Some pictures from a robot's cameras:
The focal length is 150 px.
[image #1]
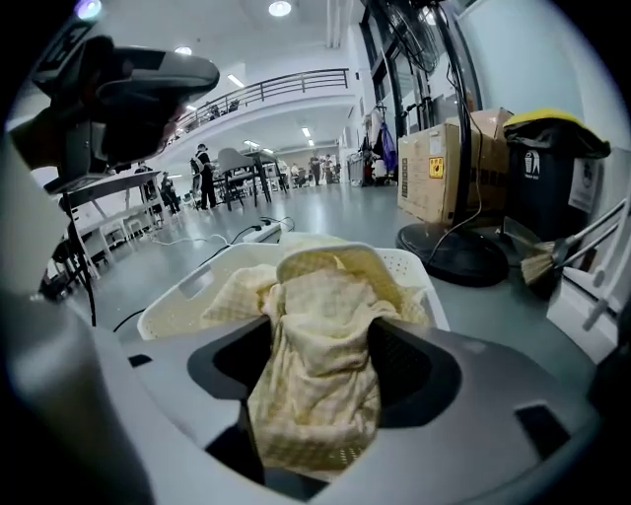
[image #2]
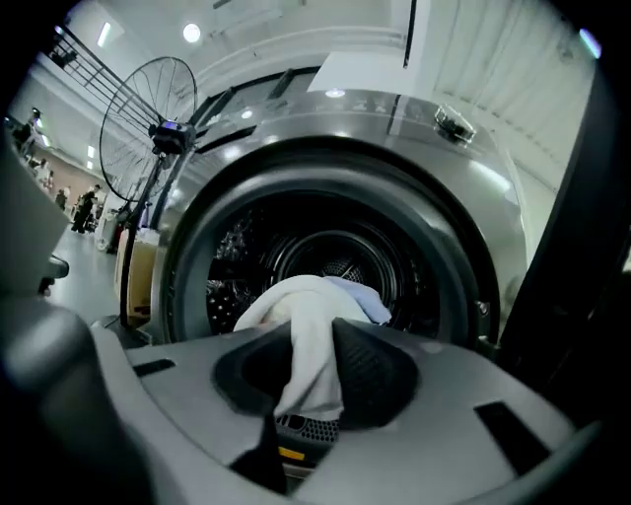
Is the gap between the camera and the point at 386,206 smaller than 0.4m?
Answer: Yes
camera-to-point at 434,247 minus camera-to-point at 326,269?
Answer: Around -0.49m
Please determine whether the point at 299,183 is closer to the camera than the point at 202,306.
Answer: Yes
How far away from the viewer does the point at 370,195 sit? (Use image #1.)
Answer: Around 1.65m
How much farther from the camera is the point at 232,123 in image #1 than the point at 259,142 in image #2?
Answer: 3.55m
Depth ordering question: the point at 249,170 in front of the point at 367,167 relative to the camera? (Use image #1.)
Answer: Yes
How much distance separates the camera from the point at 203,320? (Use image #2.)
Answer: Around 0.22m
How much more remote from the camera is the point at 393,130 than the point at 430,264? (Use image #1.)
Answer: Around 1.87m
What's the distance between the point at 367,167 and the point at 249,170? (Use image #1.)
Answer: Around 2.27m
